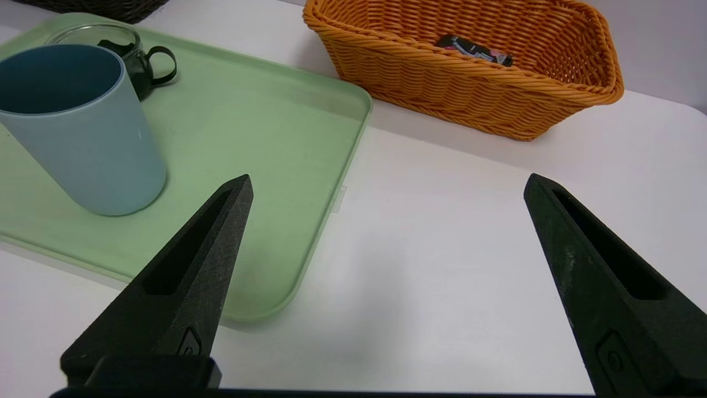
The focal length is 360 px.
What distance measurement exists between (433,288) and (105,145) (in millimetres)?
238

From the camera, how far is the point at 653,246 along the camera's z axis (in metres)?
0.313

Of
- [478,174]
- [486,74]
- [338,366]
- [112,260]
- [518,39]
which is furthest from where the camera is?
[518,39]

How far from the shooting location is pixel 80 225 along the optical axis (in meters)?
0.265

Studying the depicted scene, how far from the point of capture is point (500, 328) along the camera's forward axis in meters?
0.253

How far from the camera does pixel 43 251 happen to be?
0.249m

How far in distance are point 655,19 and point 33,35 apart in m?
0.688

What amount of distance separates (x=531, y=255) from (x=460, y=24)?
301mm

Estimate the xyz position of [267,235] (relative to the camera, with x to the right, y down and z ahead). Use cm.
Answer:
(-6.9, 2.6, 27.7)

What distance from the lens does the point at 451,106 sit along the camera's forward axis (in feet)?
1.197

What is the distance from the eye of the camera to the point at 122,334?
0.063m

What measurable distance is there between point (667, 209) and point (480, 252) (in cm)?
20.9

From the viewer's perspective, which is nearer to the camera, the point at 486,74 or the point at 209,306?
the point at 209,306

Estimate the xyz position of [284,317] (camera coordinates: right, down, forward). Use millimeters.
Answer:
(-49, 79, 243)

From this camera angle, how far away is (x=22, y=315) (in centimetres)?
22.6

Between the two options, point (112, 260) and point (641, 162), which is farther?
point (641, 162)

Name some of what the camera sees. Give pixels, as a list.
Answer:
- packet [473, 49]

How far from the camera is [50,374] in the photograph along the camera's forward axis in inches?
8.20
